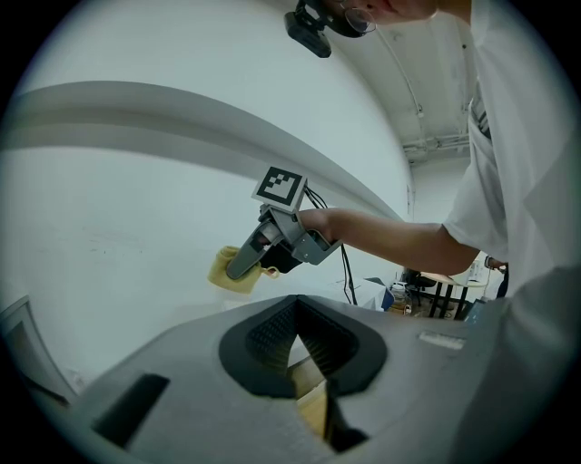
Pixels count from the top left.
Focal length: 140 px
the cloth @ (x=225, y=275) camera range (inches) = 7.7
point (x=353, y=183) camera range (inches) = 32.4
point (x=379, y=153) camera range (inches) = 43.7
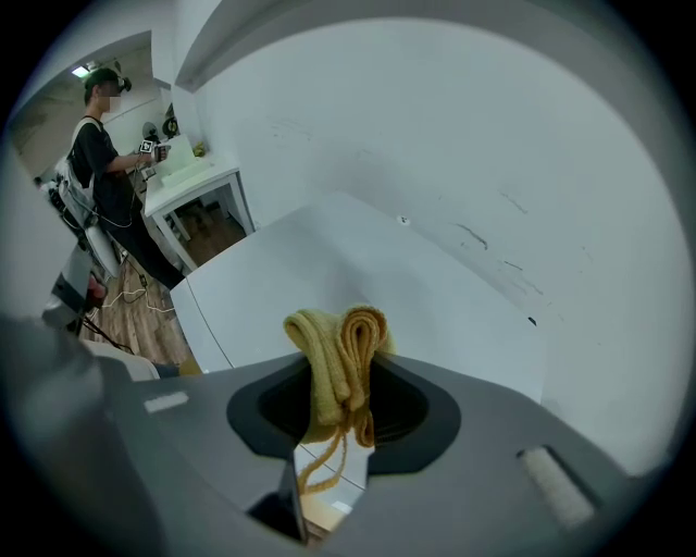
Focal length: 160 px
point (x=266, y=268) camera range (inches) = 6.6
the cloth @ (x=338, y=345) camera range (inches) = 3.5
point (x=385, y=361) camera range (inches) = 3.4
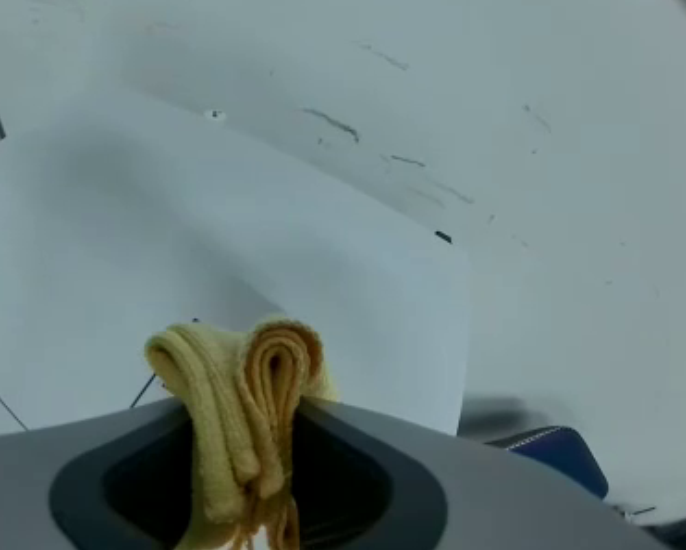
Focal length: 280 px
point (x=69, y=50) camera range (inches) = 10.6
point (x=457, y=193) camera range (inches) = 14.1
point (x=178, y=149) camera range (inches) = 7.4
